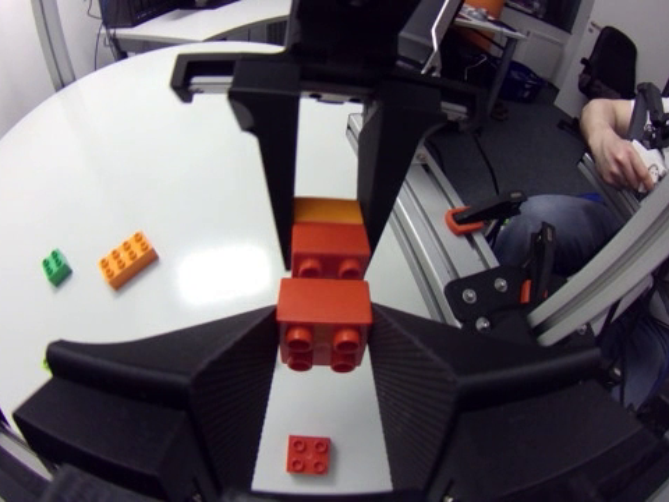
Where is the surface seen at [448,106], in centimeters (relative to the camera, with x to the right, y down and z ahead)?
(6.0, -7.4, 14.6)

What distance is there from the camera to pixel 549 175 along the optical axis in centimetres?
158.4

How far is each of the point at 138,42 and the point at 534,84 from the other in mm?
2719

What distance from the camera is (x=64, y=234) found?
0.982 feet

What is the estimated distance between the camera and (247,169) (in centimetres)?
38.5

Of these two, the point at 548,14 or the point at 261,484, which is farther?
the point at 548,14

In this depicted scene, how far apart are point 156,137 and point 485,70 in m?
1.620

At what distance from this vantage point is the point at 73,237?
0.299 m

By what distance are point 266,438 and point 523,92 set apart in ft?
9.237

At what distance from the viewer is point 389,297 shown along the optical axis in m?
0.305

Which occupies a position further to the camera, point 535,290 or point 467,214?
point 467,214

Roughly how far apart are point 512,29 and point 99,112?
1.840 meters

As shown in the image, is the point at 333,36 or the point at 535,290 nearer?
the point at 333,36

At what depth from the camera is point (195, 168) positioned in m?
0.380

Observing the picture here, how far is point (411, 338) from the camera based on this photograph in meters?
0.066

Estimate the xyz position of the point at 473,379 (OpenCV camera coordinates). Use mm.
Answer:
(20, 19, 40)

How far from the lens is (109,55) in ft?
3.046

